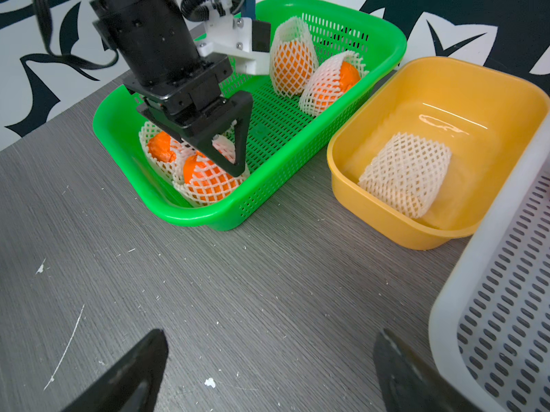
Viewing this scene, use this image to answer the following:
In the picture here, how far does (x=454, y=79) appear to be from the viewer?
1.051 ft

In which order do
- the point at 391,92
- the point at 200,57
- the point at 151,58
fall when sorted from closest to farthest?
the point at 151,58 → the point at 200,57 → the point at 391,92

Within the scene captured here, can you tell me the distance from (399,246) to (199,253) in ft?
0.79

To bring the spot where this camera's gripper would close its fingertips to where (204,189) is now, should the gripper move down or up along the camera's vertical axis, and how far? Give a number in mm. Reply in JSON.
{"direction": "up", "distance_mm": 68}

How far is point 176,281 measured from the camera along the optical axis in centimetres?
27.8

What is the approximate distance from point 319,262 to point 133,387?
0.22 m

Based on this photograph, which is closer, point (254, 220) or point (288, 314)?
point (288, 314)

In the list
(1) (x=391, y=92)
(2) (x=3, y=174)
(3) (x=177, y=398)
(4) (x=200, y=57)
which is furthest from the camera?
(2) (x=3, y=174)

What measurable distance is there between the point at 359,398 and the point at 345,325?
0.178 ft

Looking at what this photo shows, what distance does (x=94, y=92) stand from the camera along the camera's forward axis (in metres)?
0.53

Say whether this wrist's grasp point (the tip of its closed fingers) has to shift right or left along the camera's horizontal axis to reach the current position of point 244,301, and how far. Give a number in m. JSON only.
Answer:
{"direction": "left", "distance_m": 0.034}

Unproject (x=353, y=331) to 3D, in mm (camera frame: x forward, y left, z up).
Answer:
(228, -77, -116)

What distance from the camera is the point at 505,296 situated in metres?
0.23

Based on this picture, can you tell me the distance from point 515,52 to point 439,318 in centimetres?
41.7

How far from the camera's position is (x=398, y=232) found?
0.774 ft

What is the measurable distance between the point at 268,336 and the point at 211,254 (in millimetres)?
113

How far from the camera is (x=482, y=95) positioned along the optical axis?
311 millimetres

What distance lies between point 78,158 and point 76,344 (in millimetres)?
311

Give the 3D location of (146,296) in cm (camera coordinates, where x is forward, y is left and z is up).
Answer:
(27.3, 15.3, -10.1)

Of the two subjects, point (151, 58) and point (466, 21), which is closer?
point (151, 58)

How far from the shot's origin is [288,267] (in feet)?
0.88

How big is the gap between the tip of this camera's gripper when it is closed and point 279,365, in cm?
15.7

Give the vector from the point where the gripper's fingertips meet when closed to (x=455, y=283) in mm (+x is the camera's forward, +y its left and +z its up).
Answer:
(49, -113, 6)

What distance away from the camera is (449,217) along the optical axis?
27.1 cm

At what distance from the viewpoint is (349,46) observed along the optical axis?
1.186 feet

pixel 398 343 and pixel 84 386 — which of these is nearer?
pixel 398 343

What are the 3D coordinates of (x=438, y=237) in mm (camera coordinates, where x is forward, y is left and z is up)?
(206, -145, -26)
